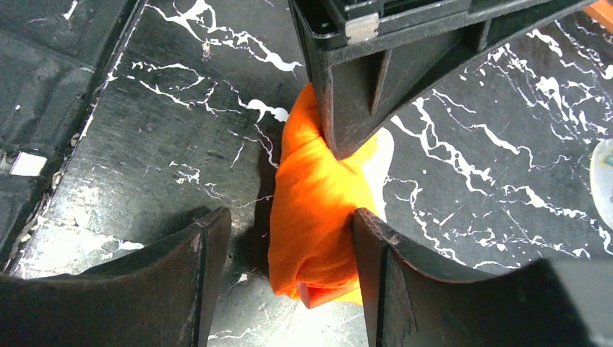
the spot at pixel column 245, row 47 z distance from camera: 7.4 inches.
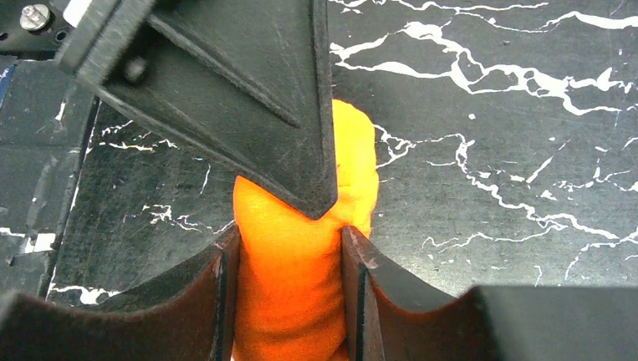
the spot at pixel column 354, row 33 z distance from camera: 8.3 inches.
